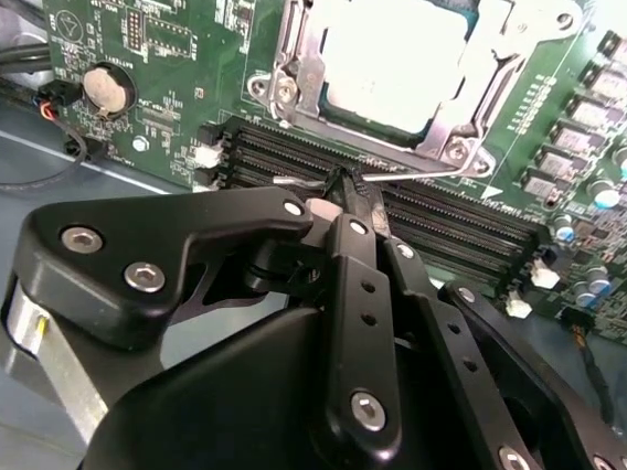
**Need depth of pixel [567, 128] from the camera. Measure in centimeters. Return JSON.**
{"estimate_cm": 14.9}

**Let me check the distance from pixel [434, 289] to pixel [598, 159]. Measure in centimeters. Return JSON.**
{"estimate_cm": 9.4}

**Distance between pixel [269, 73] and pixel [567, 128] please
Measure in centimeters. Return JSON.**
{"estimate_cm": 11.2}

**Work out how far pixel [93, 341] is from the camera's viewpoint. Measure in centimeters. Return JSON.**
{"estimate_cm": 7.1}

**Is pixel [434, 289] less than 16cm away from where the picture was taken? Return JSON.**
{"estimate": true}

